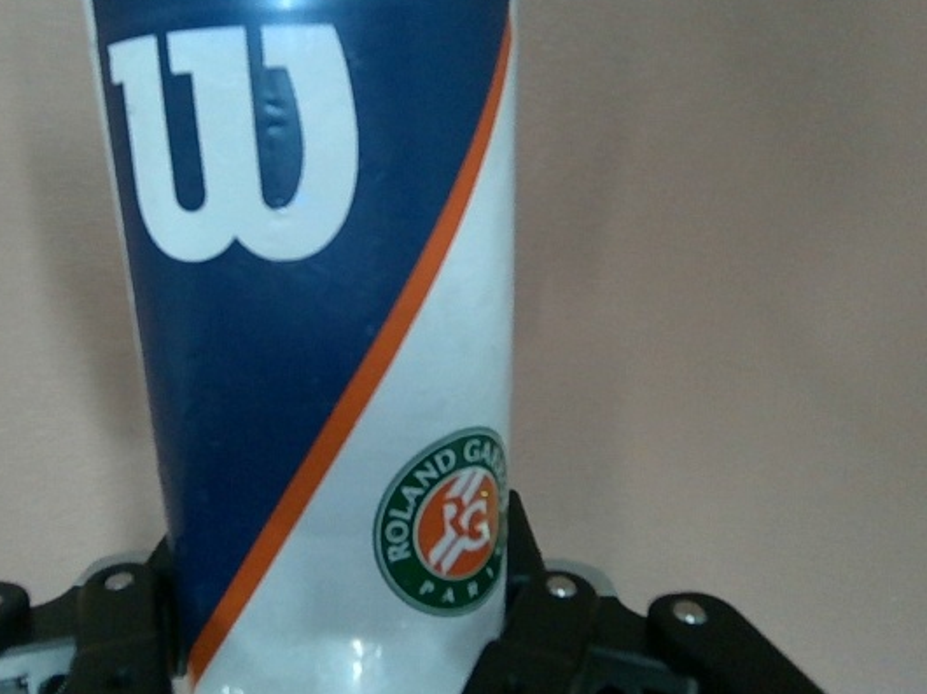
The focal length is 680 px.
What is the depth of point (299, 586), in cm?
9.9
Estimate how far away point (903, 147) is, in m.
0.183
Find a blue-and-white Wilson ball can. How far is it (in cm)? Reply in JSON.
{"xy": [317, 317], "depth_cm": 8.9}
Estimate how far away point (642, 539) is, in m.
0.195
